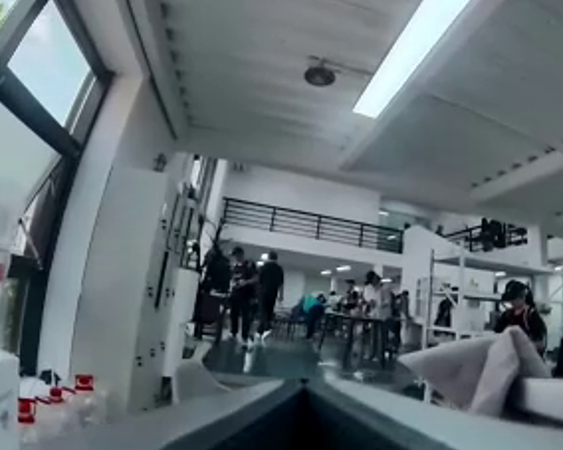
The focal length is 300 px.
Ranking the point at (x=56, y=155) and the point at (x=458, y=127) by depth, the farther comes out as the point at (x=458, y=127).
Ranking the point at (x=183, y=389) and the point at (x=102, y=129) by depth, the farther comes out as the point at (x=102, y=129).
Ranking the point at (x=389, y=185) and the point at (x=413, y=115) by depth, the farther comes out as the point at (x=389, y=185).
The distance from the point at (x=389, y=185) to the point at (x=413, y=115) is 111 cm.
